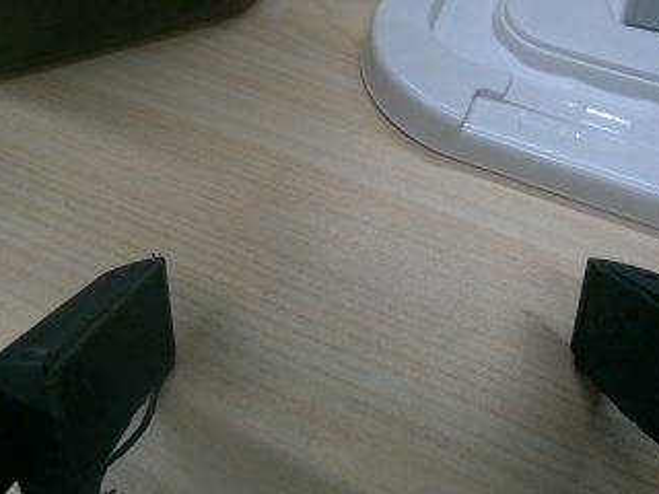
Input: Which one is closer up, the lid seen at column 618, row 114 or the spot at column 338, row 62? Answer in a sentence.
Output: Of the lid seen at column 618, row 114 and the spot at column 338, row 62, the shallower in depth is the lid seen at column 618, row 114.
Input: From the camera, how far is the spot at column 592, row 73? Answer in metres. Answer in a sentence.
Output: The camera is separated from the spot at column 592, row 73 by 0.126 m.
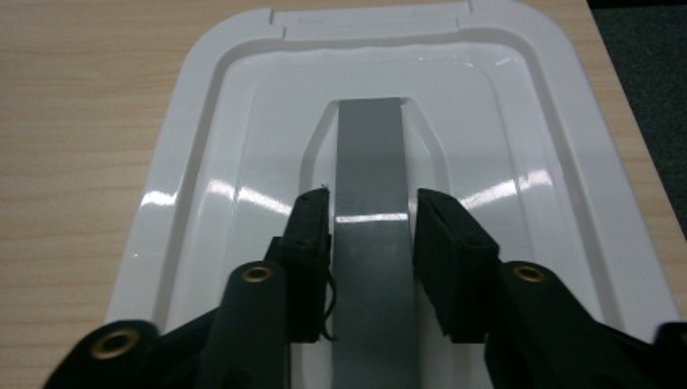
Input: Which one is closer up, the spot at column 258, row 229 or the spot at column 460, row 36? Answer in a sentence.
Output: Of the spot at column 258, row 229 and the spot at column 460, row 36, the shallower in depth is the spot at column 258, row 229.
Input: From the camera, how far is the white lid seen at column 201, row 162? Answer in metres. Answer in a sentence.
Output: The camera is separated from the white lid seen at column 201, row 162 by 0.143 m.
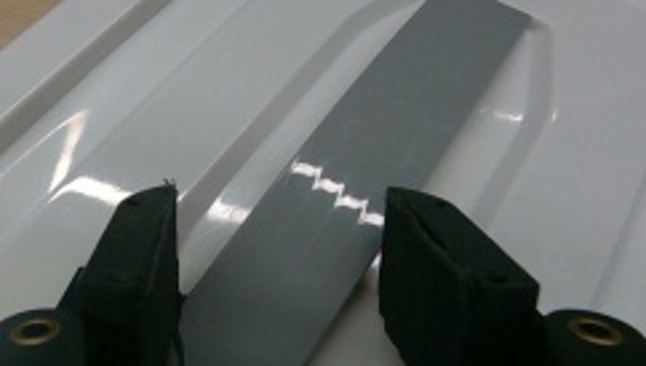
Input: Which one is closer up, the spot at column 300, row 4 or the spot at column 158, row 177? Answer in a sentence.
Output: Of the spot at column 300, row 4 and the spot at column 158, row 177, the shallower in depth is the spot at column 158, row 177.
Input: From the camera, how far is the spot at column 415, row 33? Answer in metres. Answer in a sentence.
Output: The camera is separated from the spot at column 415, row 33 by 0.200 m.
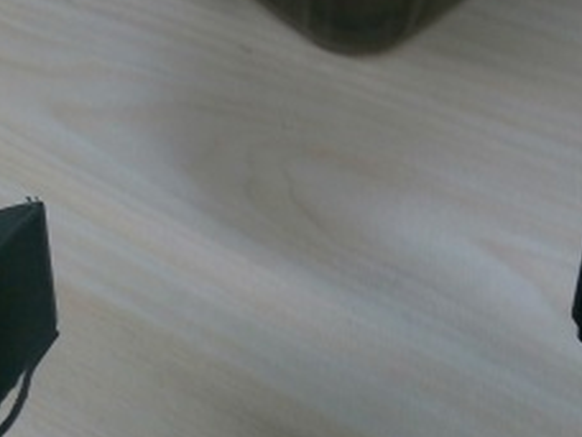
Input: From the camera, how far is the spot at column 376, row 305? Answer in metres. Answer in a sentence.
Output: The camera is separated from the spot at column 376, row 305 by 0.170 m.
